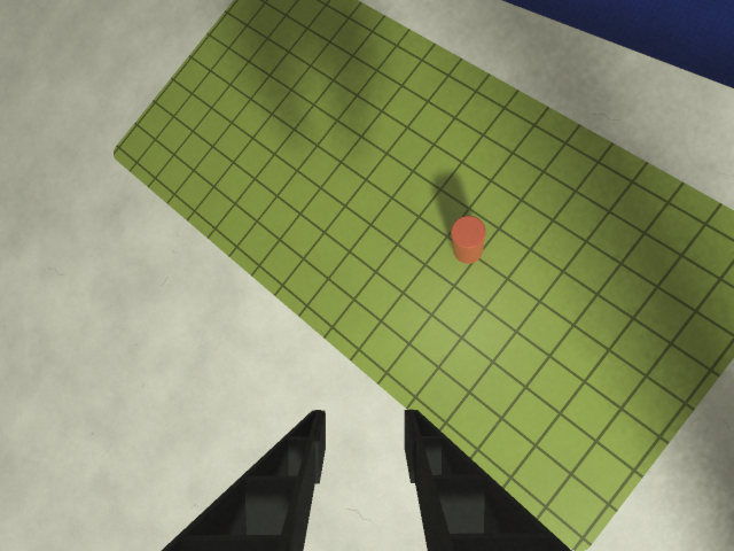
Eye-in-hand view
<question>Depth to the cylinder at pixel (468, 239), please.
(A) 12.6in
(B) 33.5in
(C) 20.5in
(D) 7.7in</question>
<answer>(A) 12.6in</answer>
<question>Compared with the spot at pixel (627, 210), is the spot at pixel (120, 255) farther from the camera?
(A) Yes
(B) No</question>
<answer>(A) Yes</answer>
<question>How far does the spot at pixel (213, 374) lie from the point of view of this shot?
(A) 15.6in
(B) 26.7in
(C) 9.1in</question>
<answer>(A) 15.6in</answer>
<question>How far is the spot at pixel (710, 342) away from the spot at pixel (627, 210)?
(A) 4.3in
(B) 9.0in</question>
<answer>(A) 4.3in</answer>
